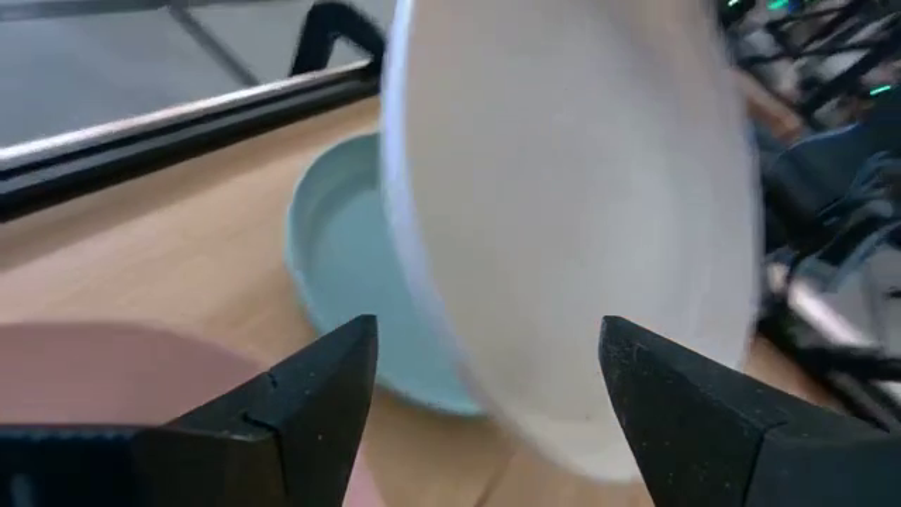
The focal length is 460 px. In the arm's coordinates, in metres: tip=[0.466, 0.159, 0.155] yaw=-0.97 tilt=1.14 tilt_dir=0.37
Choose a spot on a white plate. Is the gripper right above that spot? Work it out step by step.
White plate: at (627, 142)
Spot straight below the gripper: (351, 475)
Gap right in the image: about 0.066 m
Gap up in the image: about 0.111 m
Image right, in the arm's axes = (cos(yaw), sin(yaw)) = (cos(-0.97), sin(-0.97)) = (0.565, -0.825)
Image up, in the arm's axes = (-sin(yaw), cos(yaw)) = (0.825, 0.565)
Move = gap right * image right + gap up * image up = 0.066 * (0.565, -0.825) + 0.111 * (0.825, 0.565) = (0.129, 0.008) m
Target = tip + move = (0.466, 0.159) + (0.129, 0.008) = (0.595, 0.167) m
Distance to move = sqrt(0.129^2 + 0.008^2) = 0.129 m
Lined up (within 0.02 m)? 0.129 >= 0.02, so no
